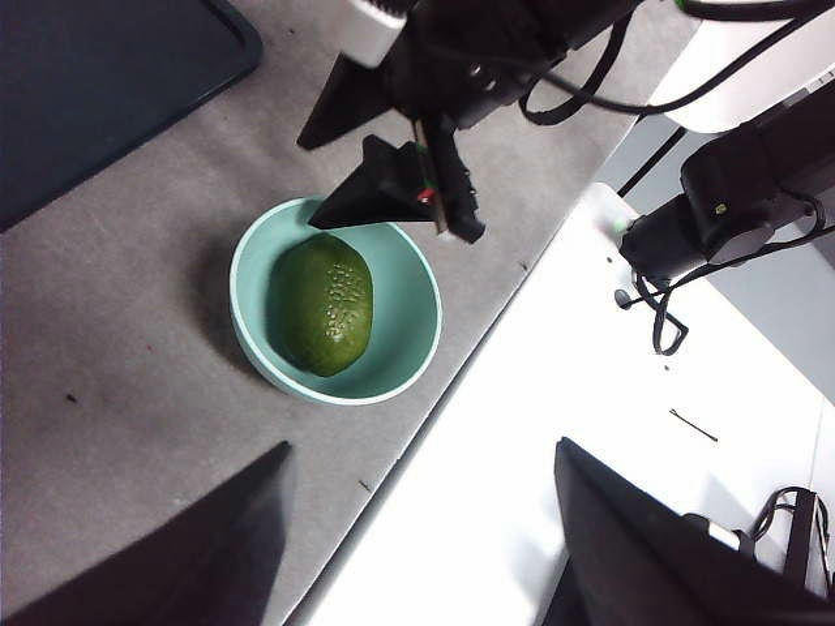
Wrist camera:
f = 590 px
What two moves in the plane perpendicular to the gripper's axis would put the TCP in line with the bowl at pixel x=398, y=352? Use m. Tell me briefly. Move 0.018 metres to the left and 0.072 metres down.
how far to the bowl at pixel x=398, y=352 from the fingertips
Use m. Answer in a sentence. The distance separating the bowl from the fingertips is 0.224 metres.
